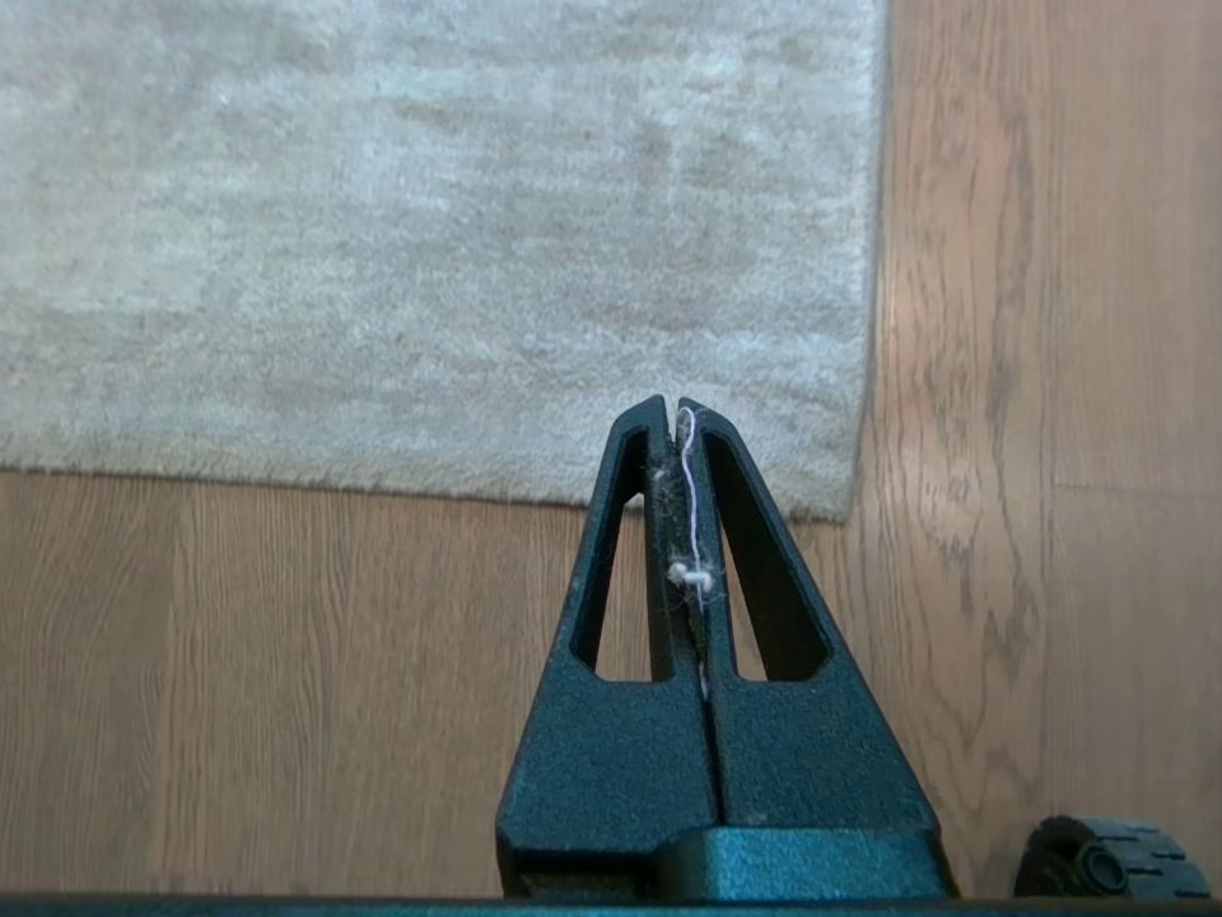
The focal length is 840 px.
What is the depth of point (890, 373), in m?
0.62
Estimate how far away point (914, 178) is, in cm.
63.3
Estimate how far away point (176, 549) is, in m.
0.61
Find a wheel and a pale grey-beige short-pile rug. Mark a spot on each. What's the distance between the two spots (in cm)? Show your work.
Wheel: pixel (1094, 857), depth ≈ 50.8 cm
Pale grey-beige short-pile rug: pixel (228, 240), depth ≈ 62.1 cm
Difference across the image ≈ 71.3 cm
Depth difference = 62.1 - 50.8 = 11.3 cm
Distance = sqrt(difference across the image^2 + depth difference^2) = sqrt(71.3^2 + 11.3^2) = 72.2 cm
